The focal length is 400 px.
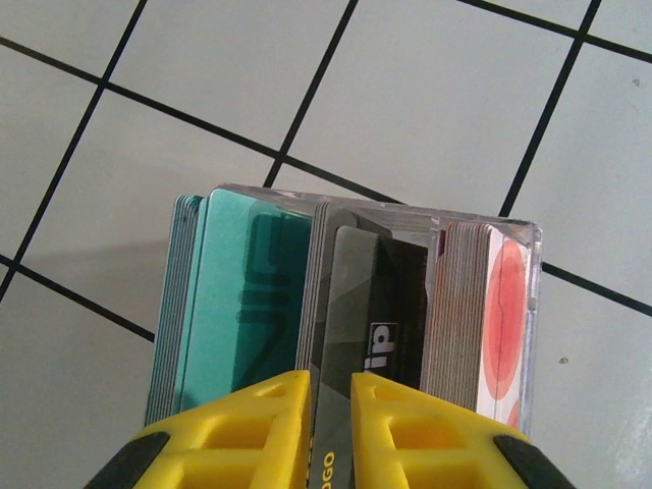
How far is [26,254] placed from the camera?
0.195 metres

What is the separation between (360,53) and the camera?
18.5cm

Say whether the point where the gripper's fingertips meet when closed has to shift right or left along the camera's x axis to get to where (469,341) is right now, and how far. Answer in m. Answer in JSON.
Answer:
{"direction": "right", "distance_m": 0.040}

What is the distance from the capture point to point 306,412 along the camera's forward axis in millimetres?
78

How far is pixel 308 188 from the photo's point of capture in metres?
0.181

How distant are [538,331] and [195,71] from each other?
0.194 metres

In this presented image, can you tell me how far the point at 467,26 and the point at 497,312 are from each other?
13.4 centimetres

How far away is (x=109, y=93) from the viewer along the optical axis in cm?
19.8

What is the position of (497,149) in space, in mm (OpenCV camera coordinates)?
(75, -42, 174)

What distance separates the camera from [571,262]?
0.543ft

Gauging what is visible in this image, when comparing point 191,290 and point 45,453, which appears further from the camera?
point 45,453

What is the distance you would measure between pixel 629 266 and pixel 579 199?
3.3cm

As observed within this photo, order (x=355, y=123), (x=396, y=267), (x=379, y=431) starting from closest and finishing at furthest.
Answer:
(x=379, y=431), (x=396, y=267), (x=355, y=123)

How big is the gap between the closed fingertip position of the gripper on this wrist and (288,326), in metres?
0.036

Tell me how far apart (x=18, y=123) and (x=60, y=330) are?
0.107 m

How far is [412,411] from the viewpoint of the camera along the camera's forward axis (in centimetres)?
7.2

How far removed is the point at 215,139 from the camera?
0.189 meters

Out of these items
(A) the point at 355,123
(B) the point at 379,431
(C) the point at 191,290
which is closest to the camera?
(B) the point at 379,431

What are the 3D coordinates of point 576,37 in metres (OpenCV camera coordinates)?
(0.110, -0.092, 0.174)

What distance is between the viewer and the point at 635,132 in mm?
167

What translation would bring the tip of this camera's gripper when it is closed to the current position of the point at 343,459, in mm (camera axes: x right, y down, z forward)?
(4, 28, 23)

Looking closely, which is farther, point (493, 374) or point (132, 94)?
point (132, 94)

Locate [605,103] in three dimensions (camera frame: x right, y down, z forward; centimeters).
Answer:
(12.0, -6.1, 17.0)

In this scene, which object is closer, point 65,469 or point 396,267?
point 396,267

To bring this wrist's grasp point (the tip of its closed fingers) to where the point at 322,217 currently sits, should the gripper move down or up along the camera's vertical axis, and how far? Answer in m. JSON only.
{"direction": "up", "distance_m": 0.042}

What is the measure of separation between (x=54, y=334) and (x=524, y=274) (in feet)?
0.671

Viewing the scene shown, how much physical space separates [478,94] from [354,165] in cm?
6.3
